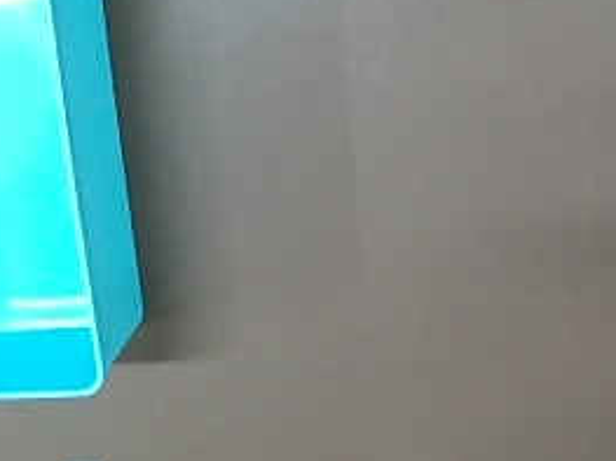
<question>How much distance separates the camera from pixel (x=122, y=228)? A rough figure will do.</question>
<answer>25 in</answer>
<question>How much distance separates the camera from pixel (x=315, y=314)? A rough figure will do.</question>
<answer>26 in</answer>
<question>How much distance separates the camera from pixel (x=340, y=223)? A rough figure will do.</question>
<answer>25 in</answer>
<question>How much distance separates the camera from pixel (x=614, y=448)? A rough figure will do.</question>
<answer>25 in</answer>
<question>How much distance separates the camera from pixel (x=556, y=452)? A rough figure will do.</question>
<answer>25 in</answer>
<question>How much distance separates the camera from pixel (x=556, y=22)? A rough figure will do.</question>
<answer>23 in</answer>
